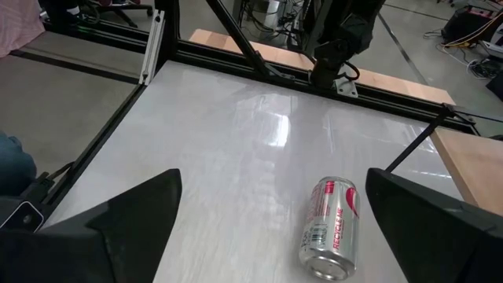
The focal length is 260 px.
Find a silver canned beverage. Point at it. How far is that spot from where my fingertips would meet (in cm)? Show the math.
Where the fingertips would meet: pixel (275, 184), depth ~ 10.9 cm
Silver canned beverage: pixel (327, 252), depth ~ 27.6 cm
Forward = object depth - fingertip depth = 27.6 - 10.9 = 16.7 cm
Right of the fingertips ~ 7.3 cm
Down from the fingertips ~ 10.3 cm
Distance = sqrt(forward**2 + right**2 + down**2) = sqrt(16.7**2 + 7.3**2 + 10.3**2) = 20.9 cm
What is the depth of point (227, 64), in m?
0.580
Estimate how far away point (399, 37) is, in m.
3.258
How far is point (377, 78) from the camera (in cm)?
69.7
